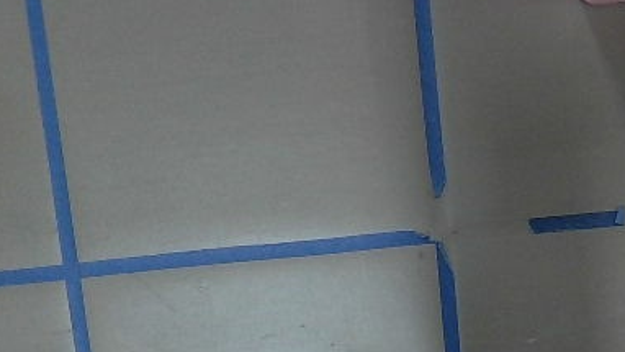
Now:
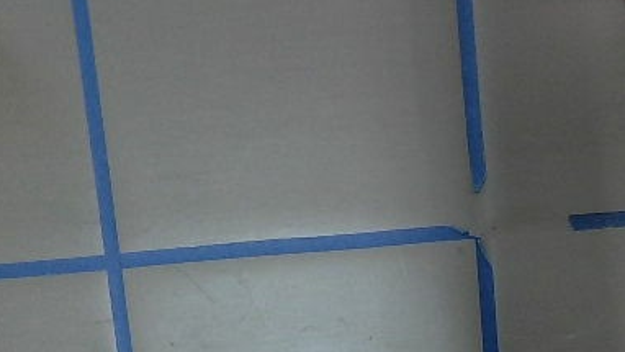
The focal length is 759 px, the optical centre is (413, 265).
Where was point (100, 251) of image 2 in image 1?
[58, 261]
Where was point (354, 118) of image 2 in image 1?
[312, 124]
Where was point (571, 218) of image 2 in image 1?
[532, 221]
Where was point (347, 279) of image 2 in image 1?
[308, 285]
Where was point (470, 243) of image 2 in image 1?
[431, 247]
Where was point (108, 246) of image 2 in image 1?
[66, 256]
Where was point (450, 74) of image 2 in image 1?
[408, 79]
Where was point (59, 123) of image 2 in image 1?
[15, 132]
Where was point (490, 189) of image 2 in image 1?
[449, 193]
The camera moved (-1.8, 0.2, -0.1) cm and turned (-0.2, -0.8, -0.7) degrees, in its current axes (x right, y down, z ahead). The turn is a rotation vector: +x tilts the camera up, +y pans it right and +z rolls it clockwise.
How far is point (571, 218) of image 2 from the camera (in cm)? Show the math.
Same point in image 1: (532, 221)
Lens distortion: small
With the camera's turn undone = (532, 221) rotated by (0.2, 0.8, 0.7) degrees = (543, 220)
Disparity in x = 543 - 571 = -28 px
Pixels from centre = 543 - 413 = 130 px
Depth = (focal length * move right - pixels from centre * move ahead) / disparity = (759 * (-1.8) - 130 * (-0.1)) / (-28) = (-1366.2 - (-13)) / (-28) = -1353.2 / (-28) = 48.3 cm
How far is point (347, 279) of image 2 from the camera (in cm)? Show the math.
Same point in image 1: (308, 285)
Lens distortion: small
With the camera's turn undone = (308, 285) rotated by (0.2, 0.8, 0.7) degrees = (319, 281)
Disparity in x = 319 - 347 = -28 px
Pixels from centre = 319 - 413 = -94 px
Depth = (focal length * move right - pixels from centre * move ahead) / disparity = (759 * (-1.8) - (-94) * (-0.1)) / (-28) = (-1366.2 - 9.4) / (-28) = -1375.6 / (-28) = 49.1 cm
